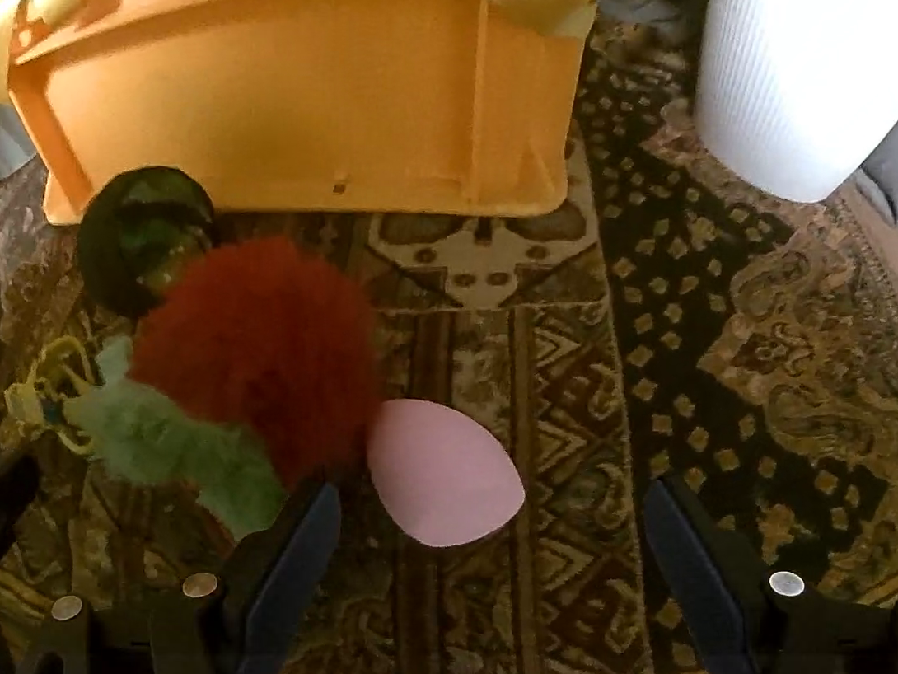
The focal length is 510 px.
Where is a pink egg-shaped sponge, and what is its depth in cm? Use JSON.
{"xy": [444, 479], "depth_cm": 13.1}
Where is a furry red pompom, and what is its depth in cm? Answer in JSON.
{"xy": [254, 347], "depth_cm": 11.8}
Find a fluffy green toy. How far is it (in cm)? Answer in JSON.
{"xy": [172, 446], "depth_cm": 9.1}
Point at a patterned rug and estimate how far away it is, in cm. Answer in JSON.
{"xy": [732, 314], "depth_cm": 20.7}
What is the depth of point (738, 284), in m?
0.217
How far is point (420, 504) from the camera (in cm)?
13.1
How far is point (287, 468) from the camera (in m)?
0.116
